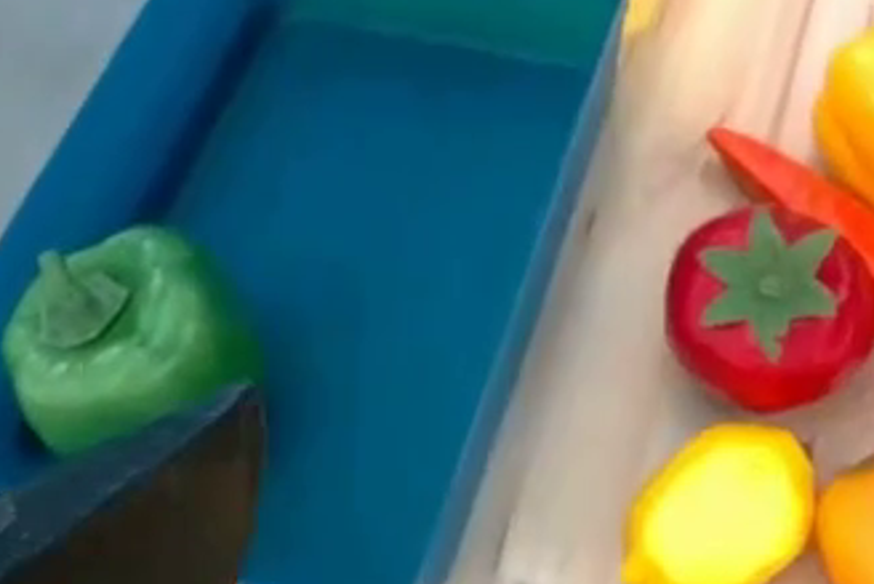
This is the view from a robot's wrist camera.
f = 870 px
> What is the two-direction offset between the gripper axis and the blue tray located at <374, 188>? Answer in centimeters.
Left: 6.6 cm; down: 3.6 cm
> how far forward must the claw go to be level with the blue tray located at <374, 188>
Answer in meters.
0.265 m
